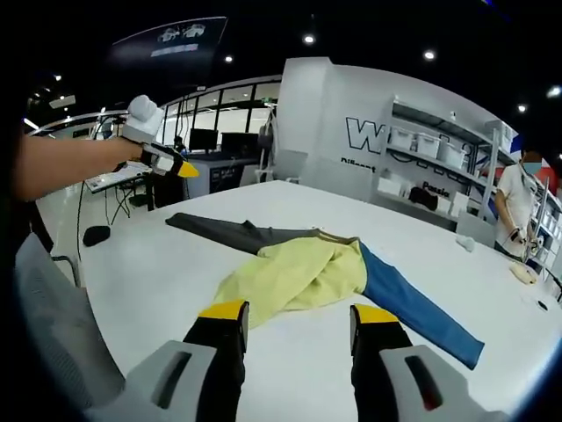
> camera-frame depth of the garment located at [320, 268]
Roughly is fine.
0.3 m.
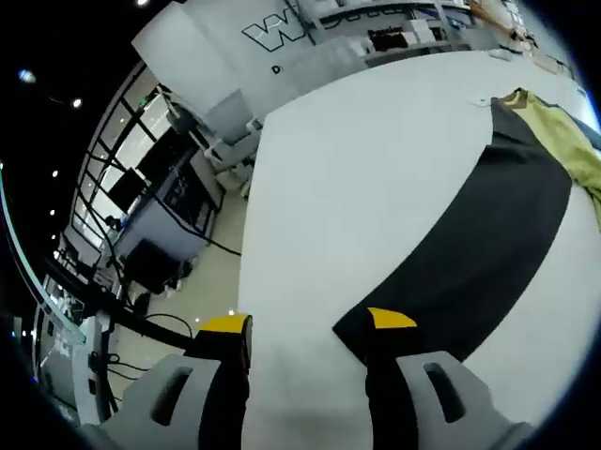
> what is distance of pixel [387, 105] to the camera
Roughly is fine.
0.3 m.
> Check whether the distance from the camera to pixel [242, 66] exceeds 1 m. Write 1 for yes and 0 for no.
1
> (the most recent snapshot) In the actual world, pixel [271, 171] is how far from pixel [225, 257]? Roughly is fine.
1.5 m.
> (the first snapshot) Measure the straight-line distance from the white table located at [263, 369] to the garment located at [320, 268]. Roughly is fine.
0.2 m.
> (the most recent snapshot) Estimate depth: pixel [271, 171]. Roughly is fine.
0.4 m.
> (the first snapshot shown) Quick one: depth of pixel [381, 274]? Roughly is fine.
0.4 m.
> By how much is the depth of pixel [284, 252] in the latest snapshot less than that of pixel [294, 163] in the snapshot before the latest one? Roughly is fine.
2.1 m.
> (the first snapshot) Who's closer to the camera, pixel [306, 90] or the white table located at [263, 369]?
The white table located at [263, 369].
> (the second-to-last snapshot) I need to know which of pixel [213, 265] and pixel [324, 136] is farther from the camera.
Pixel [324, 136].
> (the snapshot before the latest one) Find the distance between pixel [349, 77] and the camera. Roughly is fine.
2.1 m.
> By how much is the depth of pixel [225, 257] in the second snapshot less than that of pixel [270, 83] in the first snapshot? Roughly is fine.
1.4 m.
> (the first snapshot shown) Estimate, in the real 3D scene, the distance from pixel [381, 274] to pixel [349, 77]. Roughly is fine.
2.9 m.
